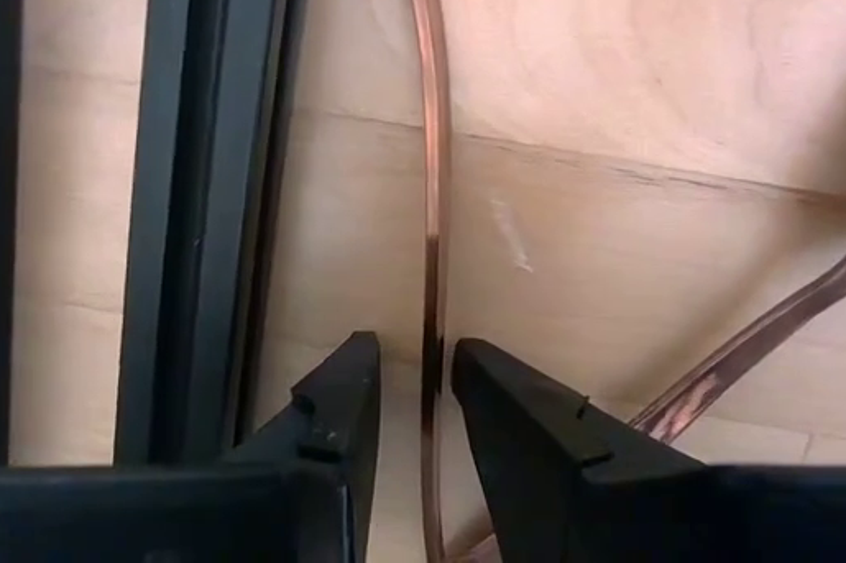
<question>Should the robot move its gripper left or right to line up with the black frame rail @ x=206, y=219?</question>
<answer>left</answer>
<question>To get to the black frame rail @ x=206, y=219 in this view, which way must the handle @ x=429, y=381 slide, left or right?</question>
<answer>left</answer>
